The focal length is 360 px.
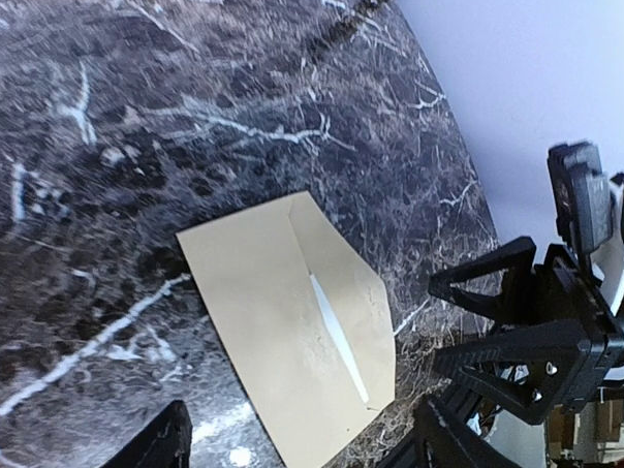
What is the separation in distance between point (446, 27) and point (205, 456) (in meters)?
0.84

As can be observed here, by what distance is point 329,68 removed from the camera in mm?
394

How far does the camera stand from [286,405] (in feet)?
0.81

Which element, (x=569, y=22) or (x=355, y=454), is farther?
(x=569, y=22)

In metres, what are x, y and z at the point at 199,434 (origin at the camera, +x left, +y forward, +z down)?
(0.074, 0.204, 0.135)

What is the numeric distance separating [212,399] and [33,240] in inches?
6.12

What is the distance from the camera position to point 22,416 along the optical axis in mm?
135

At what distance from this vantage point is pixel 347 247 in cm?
32.6

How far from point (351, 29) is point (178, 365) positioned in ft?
1.59

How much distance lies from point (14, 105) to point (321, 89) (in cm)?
30.4

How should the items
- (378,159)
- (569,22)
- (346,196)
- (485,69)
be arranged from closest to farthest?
(346,196)
(378,159)
(569,22)
(485,69)

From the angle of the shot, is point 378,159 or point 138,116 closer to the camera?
point 138,116

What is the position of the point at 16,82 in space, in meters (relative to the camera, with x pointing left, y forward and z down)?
(0.204, 0.169, -0.105)

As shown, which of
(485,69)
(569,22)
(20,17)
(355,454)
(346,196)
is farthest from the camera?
(485,69)

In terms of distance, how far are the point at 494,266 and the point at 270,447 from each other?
20.7 cm

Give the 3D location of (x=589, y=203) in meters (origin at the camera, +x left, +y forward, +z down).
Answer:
(-0.136, 0.137, -0.015)

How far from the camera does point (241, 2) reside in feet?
1.08

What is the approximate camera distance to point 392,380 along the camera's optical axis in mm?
316

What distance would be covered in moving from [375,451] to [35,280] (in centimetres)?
32.1

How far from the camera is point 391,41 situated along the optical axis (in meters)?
0.54

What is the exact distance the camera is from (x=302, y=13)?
39.3 cm

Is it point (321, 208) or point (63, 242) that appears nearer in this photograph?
point (63, 242)

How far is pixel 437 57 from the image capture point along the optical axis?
2.258 ft
